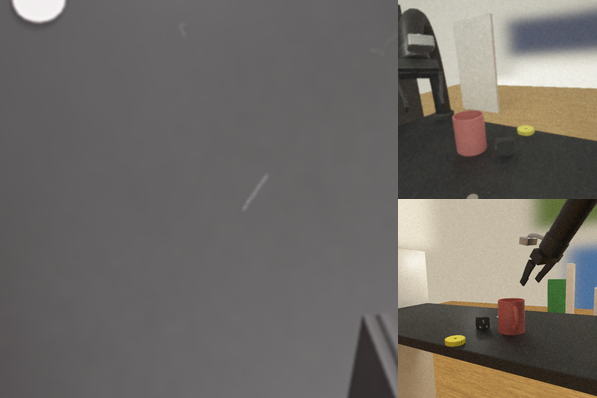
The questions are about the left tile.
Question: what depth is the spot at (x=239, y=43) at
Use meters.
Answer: ~0.307 m

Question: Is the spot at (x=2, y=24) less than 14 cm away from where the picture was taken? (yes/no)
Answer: No

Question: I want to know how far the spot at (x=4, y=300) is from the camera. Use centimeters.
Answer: ~26.4 cm

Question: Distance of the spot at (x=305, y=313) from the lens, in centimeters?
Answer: ~28.3 cm

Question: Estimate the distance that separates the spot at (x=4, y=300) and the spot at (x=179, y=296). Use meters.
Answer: ~0.065 m

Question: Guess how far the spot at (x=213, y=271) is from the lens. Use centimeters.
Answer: ~28.1 cm

